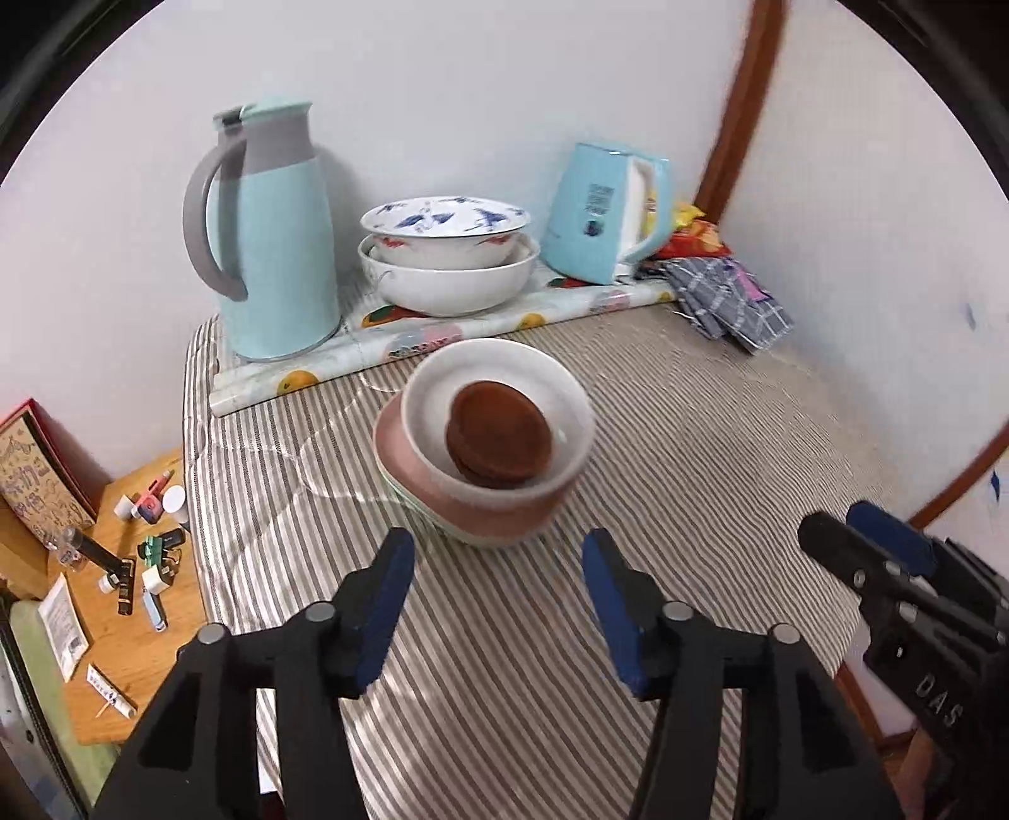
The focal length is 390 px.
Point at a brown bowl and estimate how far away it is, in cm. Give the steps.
Location: (499, 442)
Opposite edges: (447, 425), (551, 447)
Apparent size = √((551 - 447)² + (447 - 425)²) = 106 px
Real size ≈ 6.9 cm
Distance = focal length × real size / apparent size = 390 × 6.9 / 106 = 25.4 cm
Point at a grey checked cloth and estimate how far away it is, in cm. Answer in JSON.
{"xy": [719, 294], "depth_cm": 46.8}
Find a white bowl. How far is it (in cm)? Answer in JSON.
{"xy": [457, 366], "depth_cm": 26.3}
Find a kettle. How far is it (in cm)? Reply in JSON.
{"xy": [593, 240], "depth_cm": 45.4}
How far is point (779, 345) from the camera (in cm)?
55.6
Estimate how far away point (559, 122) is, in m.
0.414
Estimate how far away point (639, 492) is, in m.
0.311
